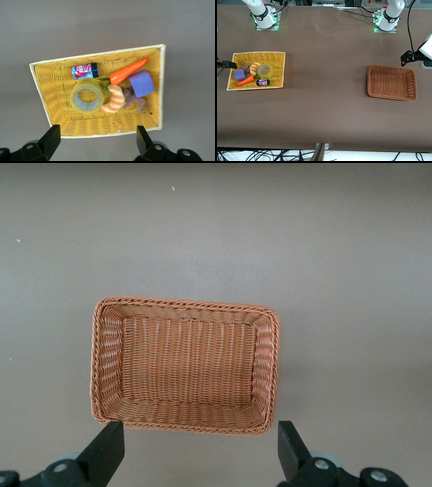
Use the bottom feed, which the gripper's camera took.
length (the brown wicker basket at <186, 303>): 34 centimeters
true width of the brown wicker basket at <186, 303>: 24 centimeters
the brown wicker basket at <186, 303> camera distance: 48 centimeters
